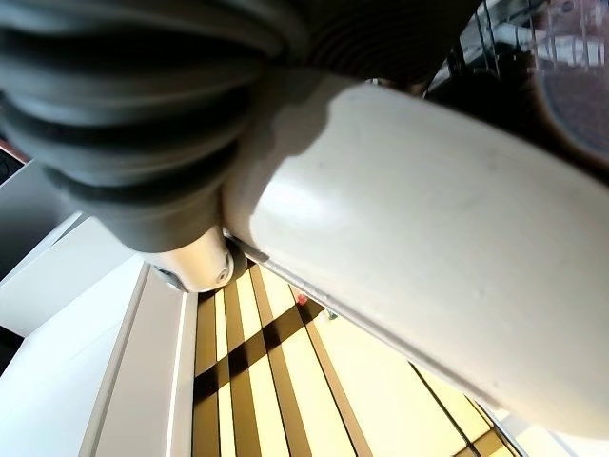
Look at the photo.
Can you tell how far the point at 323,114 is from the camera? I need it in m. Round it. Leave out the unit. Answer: 0.08
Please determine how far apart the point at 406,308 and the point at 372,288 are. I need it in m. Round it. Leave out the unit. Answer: 0.01
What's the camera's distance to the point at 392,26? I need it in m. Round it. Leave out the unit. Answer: 0.08
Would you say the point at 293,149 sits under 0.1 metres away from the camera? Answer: yes
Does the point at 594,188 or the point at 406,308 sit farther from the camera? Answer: point at 406,308
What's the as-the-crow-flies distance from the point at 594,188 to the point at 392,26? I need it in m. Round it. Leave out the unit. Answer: 0.06
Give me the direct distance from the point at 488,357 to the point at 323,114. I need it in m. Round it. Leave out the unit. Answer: 0.08
